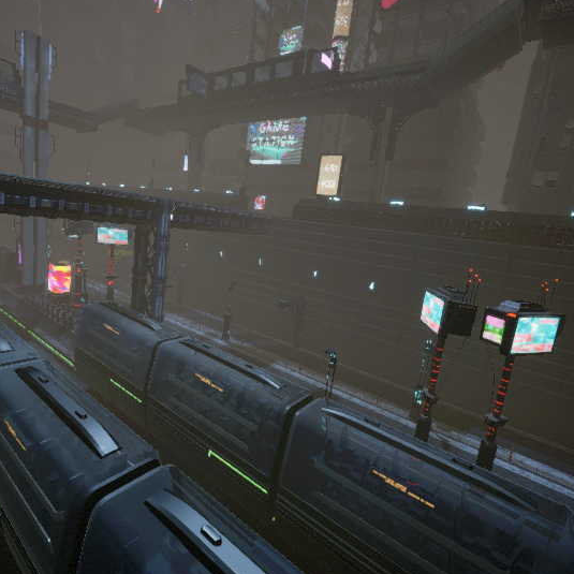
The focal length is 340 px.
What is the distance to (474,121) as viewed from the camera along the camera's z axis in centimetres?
4135

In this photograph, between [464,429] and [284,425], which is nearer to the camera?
[284,425]

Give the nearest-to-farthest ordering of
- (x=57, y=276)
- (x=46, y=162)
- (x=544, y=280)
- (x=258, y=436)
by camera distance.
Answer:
1. (x=258, y=436)
2. (x=544, y=280)
3. (x=46, y=162)
4. (x=57, y=276)

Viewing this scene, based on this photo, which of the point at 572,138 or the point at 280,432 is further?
the point at 572,138

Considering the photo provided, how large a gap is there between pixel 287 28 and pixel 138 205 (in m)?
36.2

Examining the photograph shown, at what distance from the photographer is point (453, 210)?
2561 cm

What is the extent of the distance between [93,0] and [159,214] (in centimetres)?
8240

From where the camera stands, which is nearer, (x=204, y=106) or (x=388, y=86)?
(x=388, y=86)

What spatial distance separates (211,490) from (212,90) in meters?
39.1

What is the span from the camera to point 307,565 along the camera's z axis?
13.2 metres

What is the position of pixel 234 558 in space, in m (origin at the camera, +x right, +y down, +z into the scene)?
(-0.98, 4.96, 6.37)

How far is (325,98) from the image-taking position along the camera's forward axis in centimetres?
3119

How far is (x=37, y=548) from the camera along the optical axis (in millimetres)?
8926

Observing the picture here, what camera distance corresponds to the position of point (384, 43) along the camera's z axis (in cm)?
3555

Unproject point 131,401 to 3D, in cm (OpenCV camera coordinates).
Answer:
(-838, 614, 1825)

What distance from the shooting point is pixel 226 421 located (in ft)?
54.8

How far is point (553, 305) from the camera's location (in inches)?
868

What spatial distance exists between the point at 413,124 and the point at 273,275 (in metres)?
21.5

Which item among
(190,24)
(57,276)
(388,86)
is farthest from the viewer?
(190,24)

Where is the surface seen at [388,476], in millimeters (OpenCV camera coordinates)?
(2995, 5611, 10444)

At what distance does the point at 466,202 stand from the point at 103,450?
160 feet

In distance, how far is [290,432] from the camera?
12.5m

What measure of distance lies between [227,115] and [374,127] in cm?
1805
